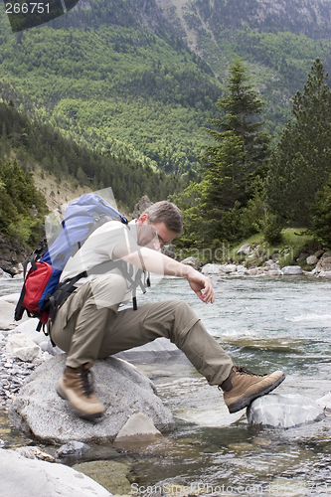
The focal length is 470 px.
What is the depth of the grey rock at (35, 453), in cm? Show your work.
Opposite edges: (15, 449), (52, 456)
True size ≈ 21.8 cm
Apparent size = √((52 − 15)² + (456 − 449)²) = 38 px
Depth = focal length × true size / apparent size = 470 × 21.8 / 38 = 269.6 cm
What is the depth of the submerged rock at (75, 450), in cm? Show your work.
Opposite edges: (56, 451), (90, 447)
True size ≈ 20.8 cm
Apparent size = √((90 − 56)² + (451 − 447)²) = 34 px
Depth = focal length × true size / apparent size = 470 × 20.8 / 34 = 287.5 cm
